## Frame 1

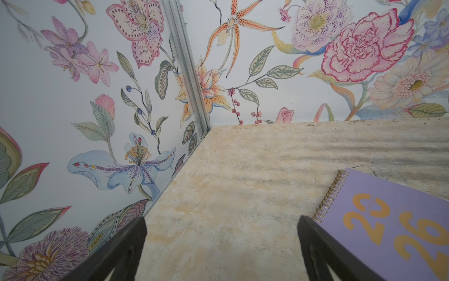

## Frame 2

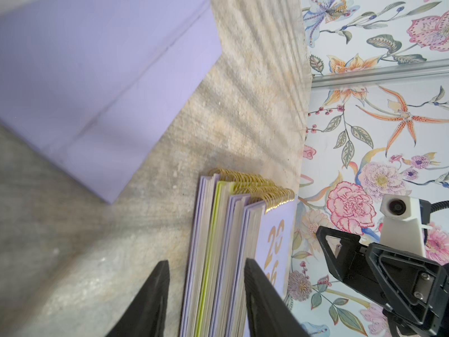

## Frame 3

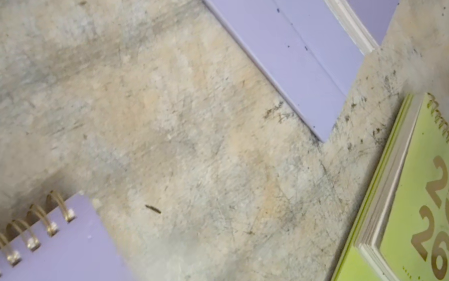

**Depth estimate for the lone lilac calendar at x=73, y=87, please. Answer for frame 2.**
0.074 m

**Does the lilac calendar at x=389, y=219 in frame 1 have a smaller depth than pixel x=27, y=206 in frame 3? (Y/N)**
N

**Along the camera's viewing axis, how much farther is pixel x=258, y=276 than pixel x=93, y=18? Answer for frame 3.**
0.069 m

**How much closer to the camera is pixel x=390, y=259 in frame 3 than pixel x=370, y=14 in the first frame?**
0.046 m

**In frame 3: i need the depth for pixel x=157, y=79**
0.170 m

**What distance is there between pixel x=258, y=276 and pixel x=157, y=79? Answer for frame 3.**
0.127 m

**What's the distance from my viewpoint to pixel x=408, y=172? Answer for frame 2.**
0.620 m

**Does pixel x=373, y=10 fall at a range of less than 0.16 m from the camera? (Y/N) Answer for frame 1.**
N

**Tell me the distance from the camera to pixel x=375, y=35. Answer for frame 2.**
0.543 m

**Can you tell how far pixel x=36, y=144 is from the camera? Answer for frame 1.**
0.208 m

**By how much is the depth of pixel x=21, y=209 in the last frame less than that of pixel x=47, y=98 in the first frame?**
0.095 m

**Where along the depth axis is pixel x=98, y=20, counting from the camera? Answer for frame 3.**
0.149 m

